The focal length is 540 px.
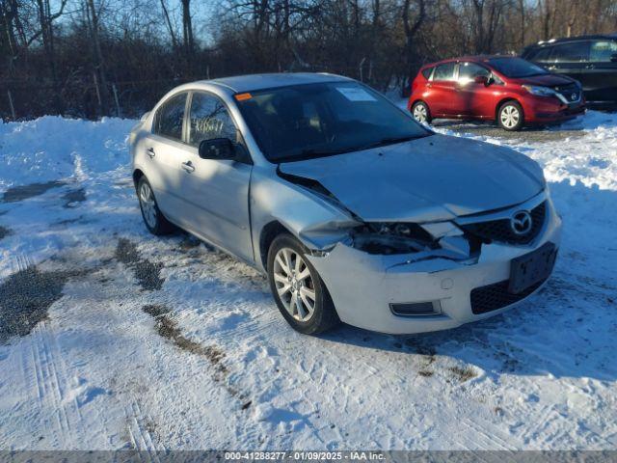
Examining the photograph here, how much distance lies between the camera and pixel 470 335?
3527mm

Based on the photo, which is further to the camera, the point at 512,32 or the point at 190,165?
the point at 512,32

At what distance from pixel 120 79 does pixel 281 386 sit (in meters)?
18.6

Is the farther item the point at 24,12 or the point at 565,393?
the point at 24,12

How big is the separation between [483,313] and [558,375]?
1.71ft

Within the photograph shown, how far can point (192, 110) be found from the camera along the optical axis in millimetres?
4996

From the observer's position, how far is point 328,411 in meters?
2.96

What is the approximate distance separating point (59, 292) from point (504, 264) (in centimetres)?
376

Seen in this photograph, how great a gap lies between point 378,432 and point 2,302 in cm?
359

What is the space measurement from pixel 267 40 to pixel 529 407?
20.8 m

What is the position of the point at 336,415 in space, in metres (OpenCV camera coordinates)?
(0.15, 0.99, 2.92)

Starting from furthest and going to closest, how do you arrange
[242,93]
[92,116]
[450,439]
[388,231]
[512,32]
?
[512,32]
[92,116]
[242,93]
[388,231]
[450,439]

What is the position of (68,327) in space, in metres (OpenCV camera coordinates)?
(-1.83, 0.73, 4.15)

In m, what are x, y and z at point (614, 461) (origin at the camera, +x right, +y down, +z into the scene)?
(1.40, 1.05, 2.47)

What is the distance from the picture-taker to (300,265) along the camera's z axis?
3525 mm

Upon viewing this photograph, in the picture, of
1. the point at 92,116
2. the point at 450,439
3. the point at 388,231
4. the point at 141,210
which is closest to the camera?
the point at 450,439

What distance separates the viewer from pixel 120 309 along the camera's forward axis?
4.38 metres

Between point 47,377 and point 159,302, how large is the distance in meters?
1.10

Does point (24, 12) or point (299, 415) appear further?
point (24, 12)

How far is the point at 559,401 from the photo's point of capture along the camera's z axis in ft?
9.44

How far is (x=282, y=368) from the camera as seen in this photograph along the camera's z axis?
3363 mm

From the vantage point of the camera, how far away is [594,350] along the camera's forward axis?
10.7 ft

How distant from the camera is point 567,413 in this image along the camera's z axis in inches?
110
